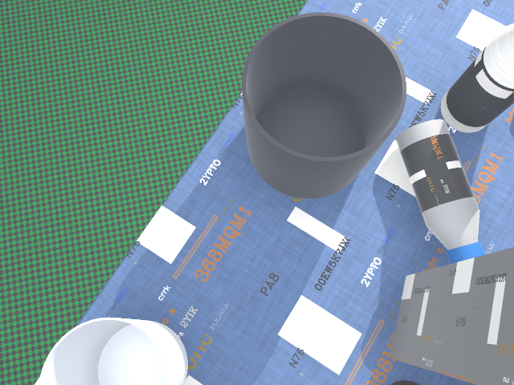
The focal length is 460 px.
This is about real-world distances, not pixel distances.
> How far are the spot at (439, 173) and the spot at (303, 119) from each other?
0.141 m
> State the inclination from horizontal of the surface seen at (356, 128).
0 deg
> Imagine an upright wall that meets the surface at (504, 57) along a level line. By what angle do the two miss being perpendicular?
68 deg
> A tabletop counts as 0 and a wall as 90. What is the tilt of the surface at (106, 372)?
0 deg
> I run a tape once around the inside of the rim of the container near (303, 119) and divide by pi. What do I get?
0.119 m
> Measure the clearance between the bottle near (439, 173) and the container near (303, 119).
0.022 m
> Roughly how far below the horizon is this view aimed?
75 deg
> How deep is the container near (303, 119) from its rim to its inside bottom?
0.115 m
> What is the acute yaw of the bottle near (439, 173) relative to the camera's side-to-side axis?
76 deg
